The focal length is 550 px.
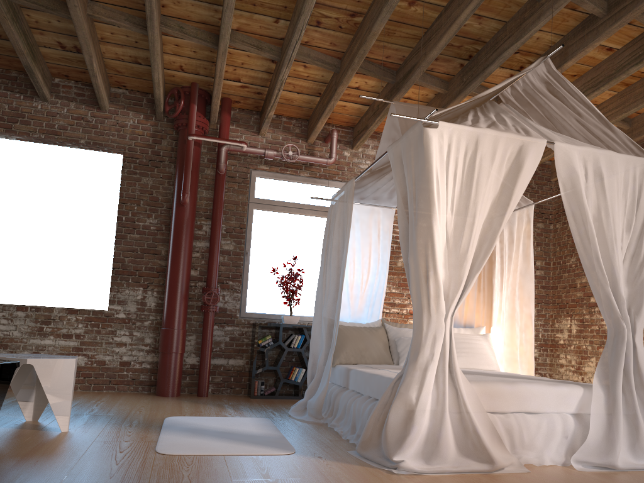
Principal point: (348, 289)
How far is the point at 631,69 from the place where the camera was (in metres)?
4.93

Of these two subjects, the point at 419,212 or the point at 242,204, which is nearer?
the point at 419,212

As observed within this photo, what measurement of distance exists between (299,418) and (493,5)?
12.5 feet

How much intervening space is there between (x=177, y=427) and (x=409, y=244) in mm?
2139

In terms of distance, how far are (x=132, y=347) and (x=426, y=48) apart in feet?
14.1

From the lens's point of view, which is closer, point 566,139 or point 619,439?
point 619,439

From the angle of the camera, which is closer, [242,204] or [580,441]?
[580,441]

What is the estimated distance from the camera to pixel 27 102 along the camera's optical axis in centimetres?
597

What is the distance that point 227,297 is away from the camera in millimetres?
6440

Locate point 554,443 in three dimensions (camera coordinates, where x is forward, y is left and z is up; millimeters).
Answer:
(3596, -1332, -1000)

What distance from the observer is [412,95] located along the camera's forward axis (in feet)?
20.0

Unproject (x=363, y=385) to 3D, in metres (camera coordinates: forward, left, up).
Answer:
(4.22, -0.11, -0.73)

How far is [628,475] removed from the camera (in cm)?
334

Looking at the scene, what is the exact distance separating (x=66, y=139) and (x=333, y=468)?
496 centimetres

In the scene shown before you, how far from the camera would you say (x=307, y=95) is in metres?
6.21

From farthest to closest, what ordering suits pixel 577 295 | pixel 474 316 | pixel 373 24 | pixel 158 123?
pixel 577 295
pixel 158 123
pixel 474 316
pixel 373 24

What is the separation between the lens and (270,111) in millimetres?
6029

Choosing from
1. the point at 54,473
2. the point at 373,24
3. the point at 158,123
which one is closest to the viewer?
the point at 54,473

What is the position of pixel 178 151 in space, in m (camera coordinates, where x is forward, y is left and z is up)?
(6.15, 1.91, 1.53)

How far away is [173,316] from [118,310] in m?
0.66

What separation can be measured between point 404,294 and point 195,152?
3034mm

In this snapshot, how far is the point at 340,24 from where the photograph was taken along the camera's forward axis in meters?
4.89

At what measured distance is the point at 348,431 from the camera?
4080 millimetres
